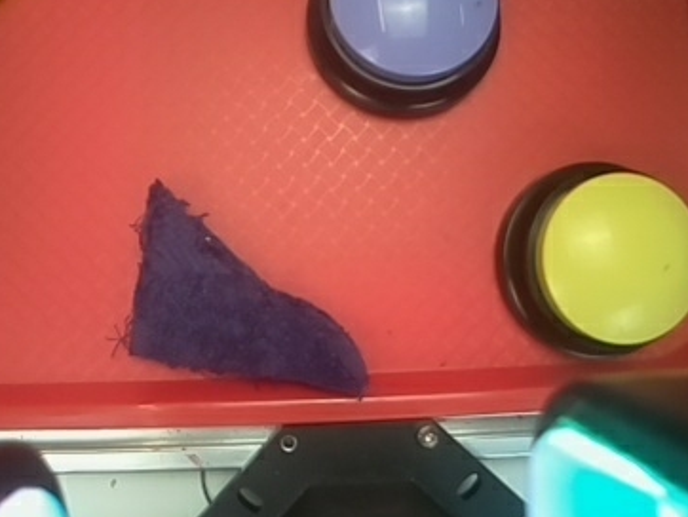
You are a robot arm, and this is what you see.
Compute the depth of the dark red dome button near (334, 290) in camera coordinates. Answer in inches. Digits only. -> No dark red dome button in view
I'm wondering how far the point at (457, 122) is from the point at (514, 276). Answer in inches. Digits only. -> 2.9
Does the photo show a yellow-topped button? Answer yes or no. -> Yes
